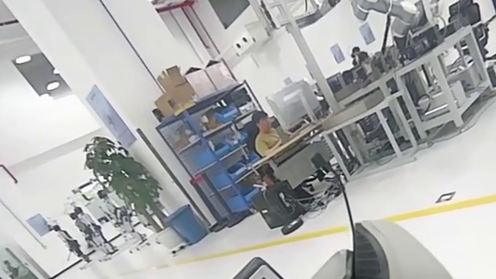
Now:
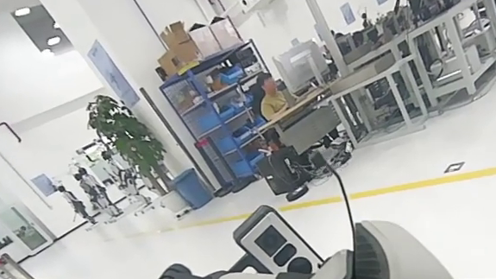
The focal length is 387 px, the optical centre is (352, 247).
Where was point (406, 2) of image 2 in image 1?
[393, 42]
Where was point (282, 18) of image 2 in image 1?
[275, 59]
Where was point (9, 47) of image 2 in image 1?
[9, 93]
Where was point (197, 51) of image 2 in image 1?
[192, 93]
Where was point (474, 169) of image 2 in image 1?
[465, 199]
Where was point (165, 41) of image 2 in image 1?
[161, 84]
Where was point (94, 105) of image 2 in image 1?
[91, 146]
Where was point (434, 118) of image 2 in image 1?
[424, 150]
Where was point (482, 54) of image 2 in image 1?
[467, 89]
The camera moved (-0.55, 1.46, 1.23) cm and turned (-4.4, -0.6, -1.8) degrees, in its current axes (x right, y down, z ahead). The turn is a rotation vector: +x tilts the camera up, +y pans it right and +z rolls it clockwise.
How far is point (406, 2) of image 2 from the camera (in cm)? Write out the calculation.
Same point in image 1: (393, 42)
Lens distortion: small
Without the rotation = (393, 42) rotated by (4.4, 0.6, 1.8) degrees = (406, 4)
Disparity in y = 4 − 2 = 2 px, too small to triangulate
Estimated depth ≈ 361.9 cm
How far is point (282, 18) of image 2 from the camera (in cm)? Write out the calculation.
Same point in image 1: (275, 59)
Lens distortion: small
Without the rotation = (275, 59) rotated by (4.4, 0.6, 1.8) degrees = (283, 19)
Disparity in x = 283 − 282 = 1 px, too small to triangulate
Estimated depth ≈ 516.6 cm
